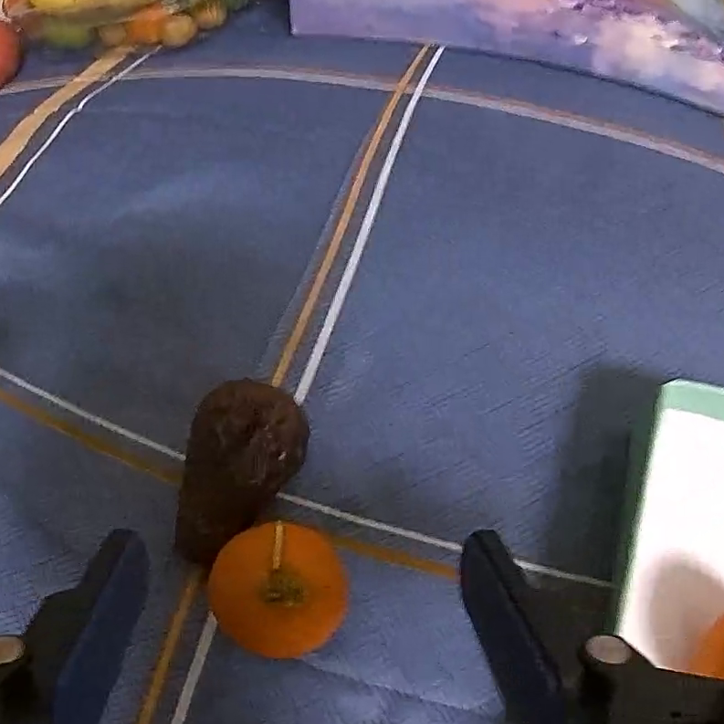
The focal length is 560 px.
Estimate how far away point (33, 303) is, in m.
0.218
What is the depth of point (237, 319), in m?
0.199
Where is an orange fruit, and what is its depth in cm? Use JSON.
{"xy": [278, 580], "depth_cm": 12.5}
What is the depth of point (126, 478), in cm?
17.4
